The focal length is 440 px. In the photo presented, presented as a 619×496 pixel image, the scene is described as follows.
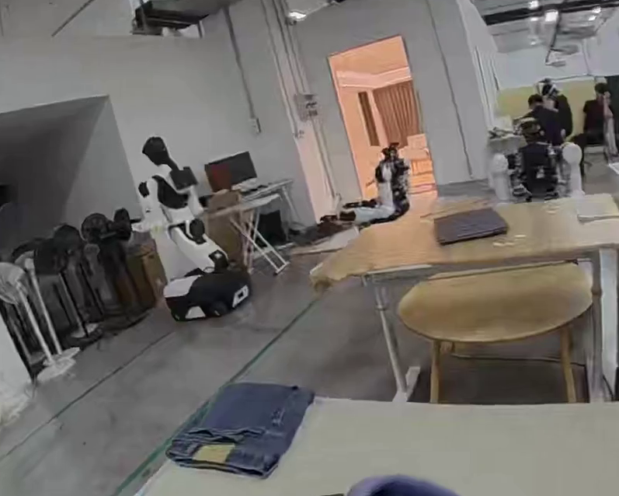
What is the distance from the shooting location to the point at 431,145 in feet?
19.00

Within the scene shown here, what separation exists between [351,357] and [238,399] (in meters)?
1.41

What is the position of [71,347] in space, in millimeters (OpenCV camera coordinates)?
(-2322, 889, 3834)

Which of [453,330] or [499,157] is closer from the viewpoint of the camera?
[453,330]

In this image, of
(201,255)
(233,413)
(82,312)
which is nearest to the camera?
(233,413)

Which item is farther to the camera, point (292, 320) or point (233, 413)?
point (292, 320)

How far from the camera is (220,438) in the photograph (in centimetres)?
81.0

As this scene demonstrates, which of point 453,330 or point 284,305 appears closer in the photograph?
point 453,330

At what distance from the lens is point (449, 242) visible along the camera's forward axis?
127.1 cm

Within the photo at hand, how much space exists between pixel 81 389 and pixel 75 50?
338.7 cm

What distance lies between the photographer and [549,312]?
4.250 feet

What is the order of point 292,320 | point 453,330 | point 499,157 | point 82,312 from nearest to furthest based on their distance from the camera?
point 453,330 < point 499,157 < point 292,320 < point 82,312

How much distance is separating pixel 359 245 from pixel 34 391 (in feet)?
10.05

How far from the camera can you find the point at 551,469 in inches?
21.46

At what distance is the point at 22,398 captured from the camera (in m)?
2.85

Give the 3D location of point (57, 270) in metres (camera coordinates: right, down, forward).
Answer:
(-2.397, 0.156, 3.794)

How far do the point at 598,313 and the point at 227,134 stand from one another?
5.27 meters

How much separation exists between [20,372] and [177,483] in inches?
132.52

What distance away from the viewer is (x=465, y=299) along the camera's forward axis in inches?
62.68

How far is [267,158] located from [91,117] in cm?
242.3

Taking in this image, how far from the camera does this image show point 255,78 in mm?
5794

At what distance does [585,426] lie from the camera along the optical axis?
61.0 centimetres

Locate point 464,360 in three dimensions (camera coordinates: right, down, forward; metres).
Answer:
(0.713, 0.511, 1.912)
